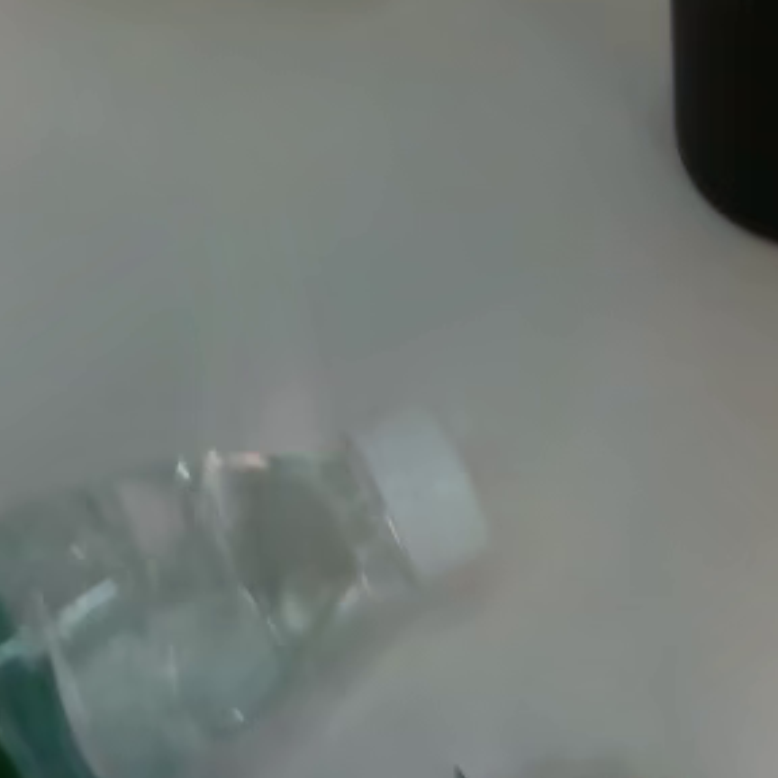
End to end, the white cap located at (420, 476) spans about 1.3 in.
From the bottle located at (25, 671) to the white cap located at (420, 476) it is 3.3 in.
The camera is separated from the white cap located at (420, 476) by 12.5 in.
